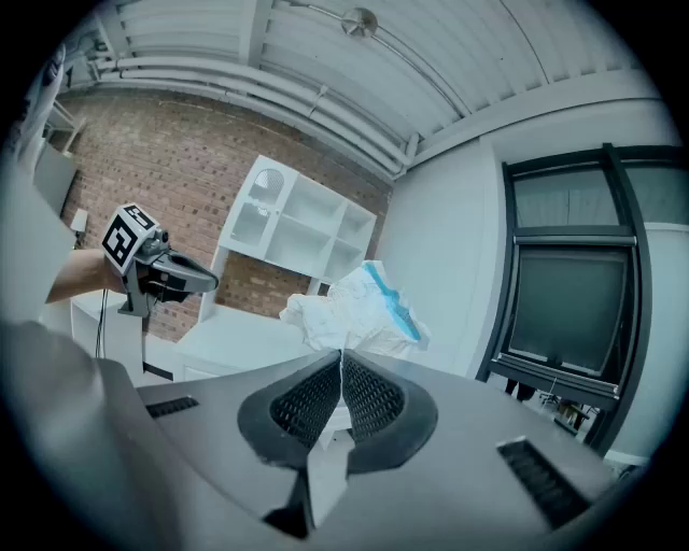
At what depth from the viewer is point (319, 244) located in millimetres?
1376

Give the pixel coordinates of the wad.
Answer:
(356, 312)

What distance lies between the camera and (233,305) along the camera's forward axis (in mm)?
1168

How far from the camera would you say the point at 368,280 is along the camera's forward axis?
5.43 inches

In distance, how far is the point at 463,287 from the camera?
83.7 centimetres

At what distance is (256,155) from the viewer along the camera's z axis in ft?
3.701

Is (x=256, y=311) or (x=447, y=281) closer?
(x=447, y=281)

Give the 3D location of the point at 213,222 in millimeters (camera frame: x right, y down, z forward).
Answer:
(-1035, -403, 1053)

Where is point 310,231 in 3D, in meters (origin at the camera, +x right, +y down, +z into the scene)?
(-0.263, -0.316, 1.213)

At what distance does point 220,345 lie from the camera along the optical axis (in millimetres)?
708

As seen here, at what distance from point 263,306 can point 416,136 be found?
2.168 meters

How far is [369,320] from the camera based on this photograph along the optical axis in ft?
0.408

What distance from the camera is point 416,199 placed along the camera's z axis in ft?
4.559

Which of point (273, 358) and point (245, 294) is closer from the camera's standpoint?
point (273, 358)

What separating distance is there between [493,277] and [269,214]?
1.366 meters

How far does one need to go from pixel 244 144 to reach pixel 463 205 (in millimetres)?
1823

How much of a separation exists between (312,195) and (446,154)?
127.9cm
